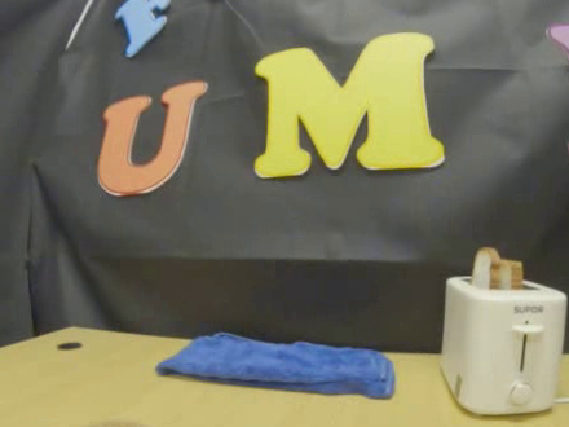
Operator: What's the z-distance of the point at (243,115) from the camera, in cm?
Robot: 85.3 cm.
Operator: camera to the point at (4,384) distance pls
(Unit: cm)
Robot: 49.5 cm.
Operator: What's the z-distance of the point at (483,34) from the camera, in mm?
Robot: 634 mm.
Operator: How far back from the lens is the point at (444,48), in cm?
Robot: 66.8 cm.
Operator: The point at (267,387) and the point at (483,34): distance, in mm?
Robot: 775 mm.
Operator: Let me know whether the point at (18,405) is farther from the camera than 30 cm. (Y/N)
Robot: Y.
